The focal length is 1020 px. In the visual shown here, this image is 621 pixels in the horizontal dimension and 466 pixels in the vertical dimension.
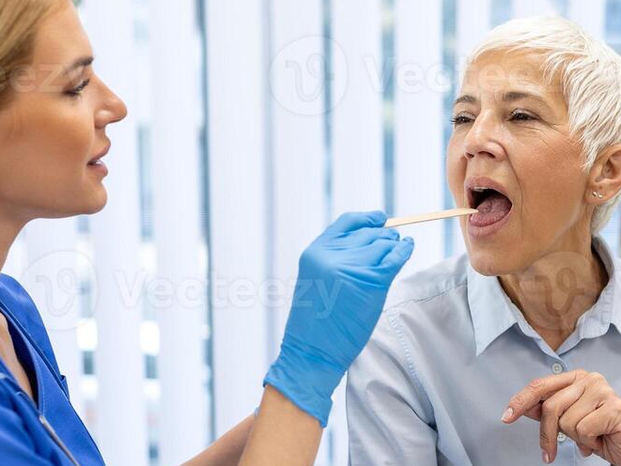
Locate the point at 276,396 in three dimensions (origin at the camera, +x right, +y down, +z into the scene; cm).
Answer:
(-3, 16, 101)

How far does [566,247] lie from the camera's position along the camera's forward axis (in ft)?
4.58

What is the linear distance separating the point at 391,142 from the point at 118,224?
60 cm

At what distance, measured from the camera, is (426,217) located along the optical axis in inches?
50.0

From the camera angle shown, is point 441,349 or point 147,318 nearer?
point 441,349

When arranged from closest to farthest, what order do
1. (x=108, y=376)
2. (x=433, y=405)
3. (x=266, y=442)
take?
(x=266, y=442) → (x=433, y=405) → (x=108, y=376)

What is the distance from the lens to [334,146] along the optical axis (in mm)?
2139

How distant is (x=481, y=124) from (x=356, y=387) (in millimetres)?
383

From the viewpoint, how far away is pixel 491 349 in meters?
1.31

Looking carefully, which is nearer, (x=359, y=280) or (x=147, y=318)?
(x=359, y=280)

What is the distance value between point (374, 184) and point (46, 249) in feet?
2.22

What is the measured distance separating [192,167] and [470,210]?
34.7 inches

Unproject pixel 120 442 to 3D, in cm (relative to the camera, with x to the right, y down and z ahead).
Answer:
(-39, 43, 207)

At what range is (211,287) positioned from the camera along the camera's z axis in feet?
6.87

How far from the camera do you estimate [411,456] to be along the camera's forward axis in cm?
124

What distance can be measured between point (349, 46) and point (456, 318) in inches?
36.4

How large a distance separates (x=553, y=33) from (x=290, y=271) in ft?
3.10

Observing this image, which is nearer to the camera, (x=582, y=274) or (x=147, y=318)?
(x=582, y=274)

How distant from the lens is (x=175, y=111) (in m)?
2.05

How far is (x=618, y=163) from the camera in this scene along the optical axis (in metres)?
1.38

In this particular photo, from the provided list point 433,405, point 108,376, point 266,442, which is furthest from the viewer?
point 108,376

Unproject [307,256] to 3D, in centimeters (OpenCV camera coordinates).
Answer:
(0, 3, 115)

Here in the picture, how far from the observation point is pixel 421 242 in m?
2.19
